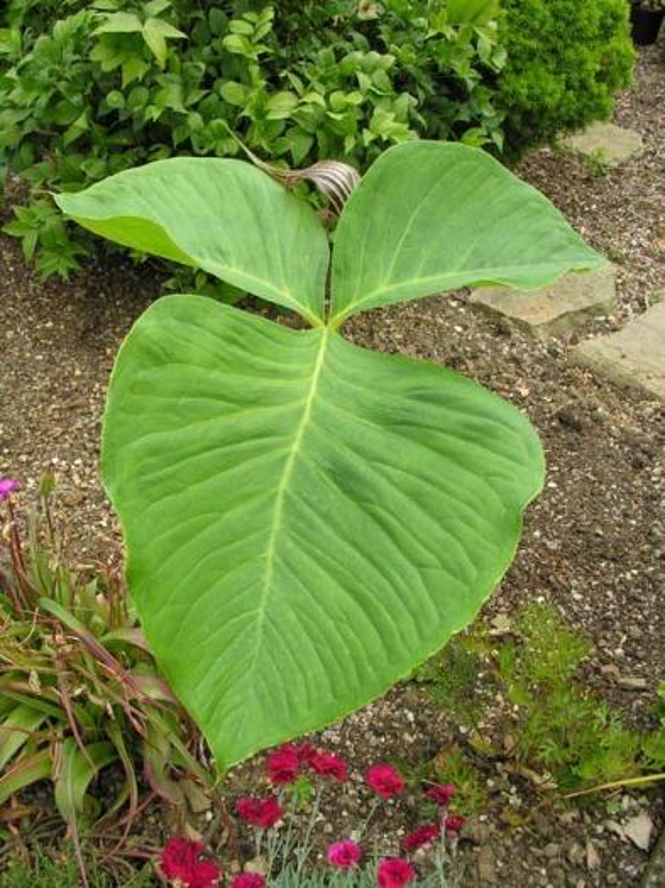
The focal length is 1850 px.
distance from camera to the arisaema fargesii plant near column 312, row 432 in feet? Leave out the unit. 5.6
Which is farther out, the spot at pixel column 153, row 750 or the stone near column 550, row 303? stone near column 550, row 303
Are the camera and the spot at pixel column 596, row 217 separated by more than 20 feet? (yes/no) No.
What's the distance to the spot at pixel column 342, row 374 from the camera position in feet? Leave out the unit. 5.9
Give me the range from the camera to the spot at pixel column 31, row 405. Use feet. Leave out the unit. 9.6
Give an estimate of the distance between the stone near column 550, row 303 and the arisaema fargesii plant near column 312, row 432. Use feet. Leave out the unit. 5.3
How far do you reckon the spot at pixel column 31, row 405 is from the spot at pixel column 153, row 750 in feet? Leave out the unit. 2.9
